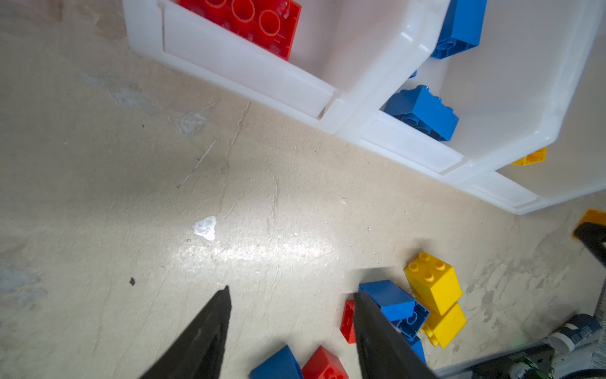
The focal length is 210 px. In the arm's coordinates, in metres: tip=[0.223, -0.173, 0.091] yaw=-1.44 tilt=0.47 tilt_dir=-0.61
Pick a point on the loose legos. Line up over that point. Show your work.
Loose legos: pixel (387, 300)
Where the gripper would land: (255, 239)
Gap right in the picture ≈ 0.113 m
Gap up in the picture ≈ -0.060 m
Picture right, in the arm's axes = (cos(yaw), sin(yaw)) = (cos(-1.44), sin(-1.44)) = (0.130, -0.991)
Picture up, in the arm's axes = (-sin(yaw), cos(yaw)) = (0.991, 0.130)
Move = gap right × picture right + gap up × picture up = 0.113 × (0.130, -0.991) + (-0.060) × (0.991, 0.130) = (-0.045, -0.120) m
New position = tip + move = (0.223, -0.173) + (-0.045, -0.120) = (0.178, -0.293) m
Distance to move = √((-0.045)² + (-0.120)²) = 0.128 m
Lined up already (within 0.02 m)? 0.128 ≥ 0.02, so no
